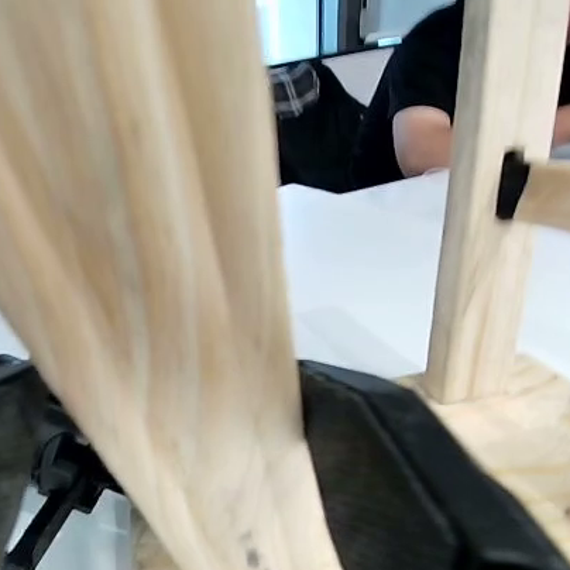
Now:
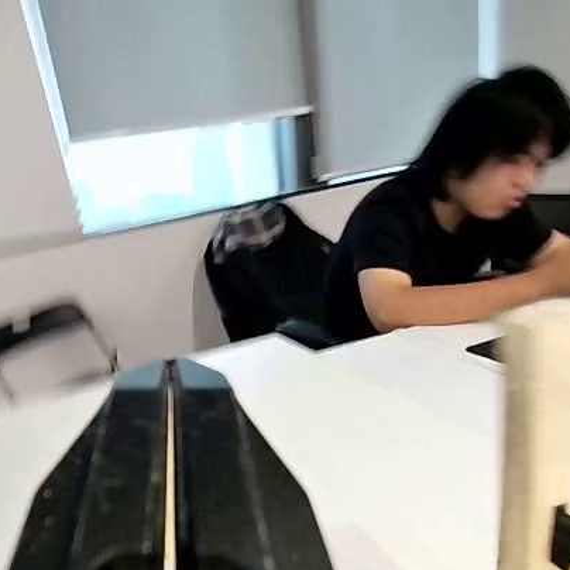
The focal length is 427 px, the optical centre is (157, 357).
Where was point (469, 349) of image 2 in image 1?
hidden
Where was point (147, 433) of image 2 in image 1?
on the gripper
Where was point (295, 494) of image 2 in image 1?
on the gripper
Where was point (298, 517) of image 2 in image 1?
on the gripper
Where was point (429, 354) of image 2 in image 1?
hidden
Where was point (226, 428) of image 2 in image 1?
on the gripper
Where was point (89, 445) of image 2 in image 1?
on the gripper
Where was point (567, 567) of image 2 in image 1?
moved
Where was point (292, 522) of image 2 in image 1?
on the gripper
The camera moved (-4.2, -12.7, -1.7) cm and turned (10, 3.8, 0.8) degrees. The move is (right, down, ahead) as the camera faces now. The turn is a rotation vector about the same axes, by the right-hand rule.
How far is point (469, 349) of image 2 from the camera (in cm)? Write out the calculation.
Match in image 1: hidden, so can't triangulate
Estimated depth ~ 64.1 cm
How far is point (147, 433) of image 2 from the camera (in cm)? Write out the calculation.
Match in image 1: it moves with the camera, so can't triangulate
Estimated depth ~ 6.8 cm
